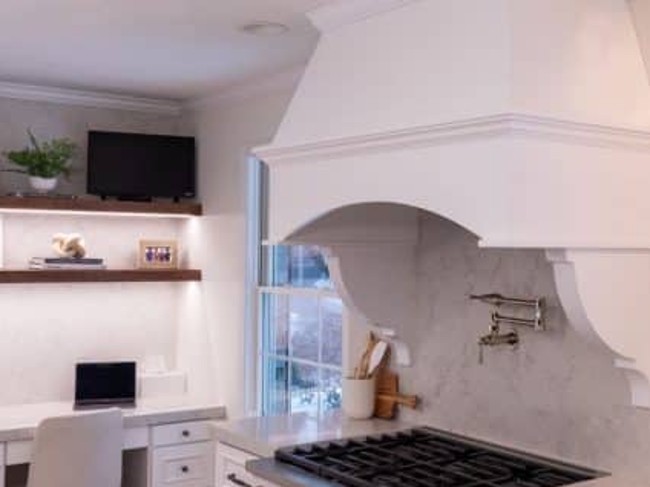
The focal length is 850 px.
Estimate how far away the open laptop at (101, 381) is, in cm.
447.7
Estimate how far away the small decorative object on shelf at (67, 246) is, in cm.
439.8
